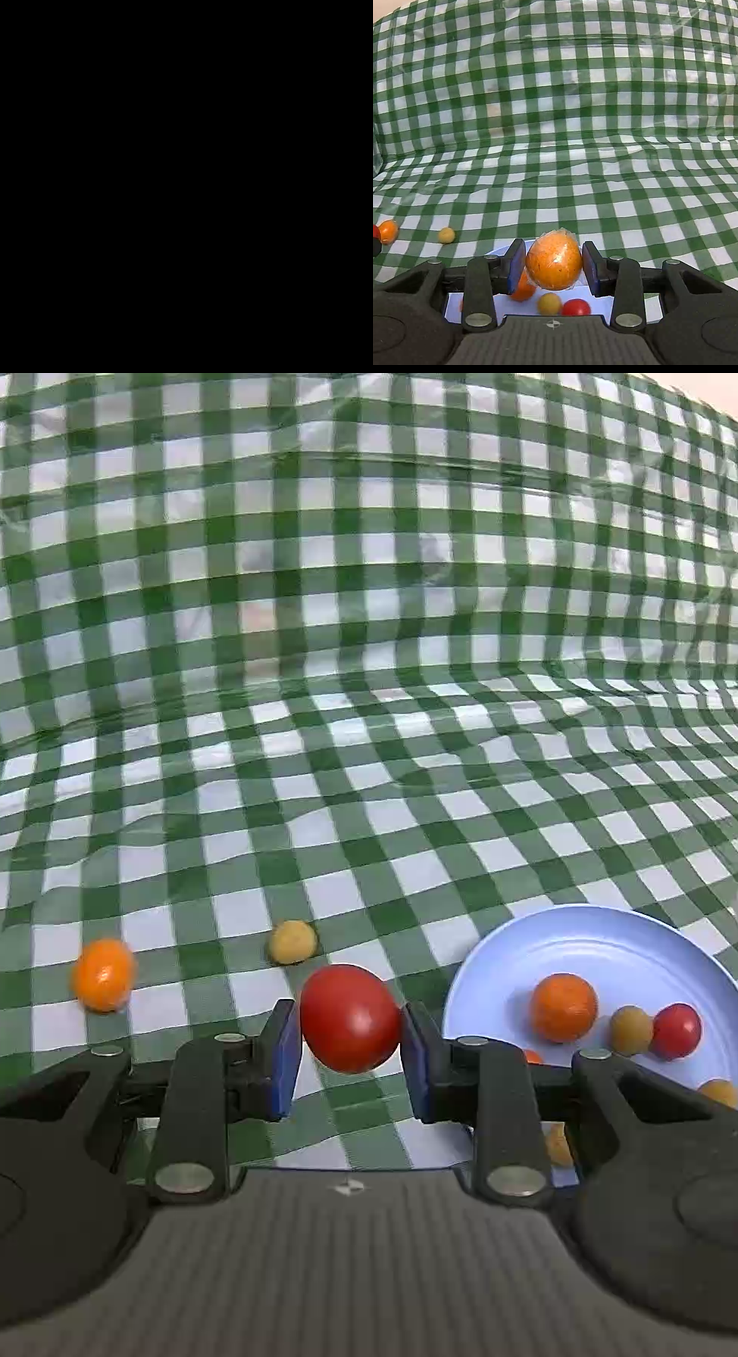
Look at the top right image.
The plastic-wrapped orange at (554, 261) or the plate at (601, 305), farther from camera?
The plate.
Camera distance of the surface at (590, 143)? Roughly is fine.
0.57 metres.
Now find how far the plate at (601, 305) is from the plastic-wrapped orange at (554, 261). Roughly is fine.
0.17 metres.
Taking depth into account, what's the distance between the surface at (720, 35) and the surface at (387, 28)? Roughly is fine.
0.90 metres.
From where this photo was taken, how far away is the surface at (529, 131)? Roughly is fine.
0.60 metres.
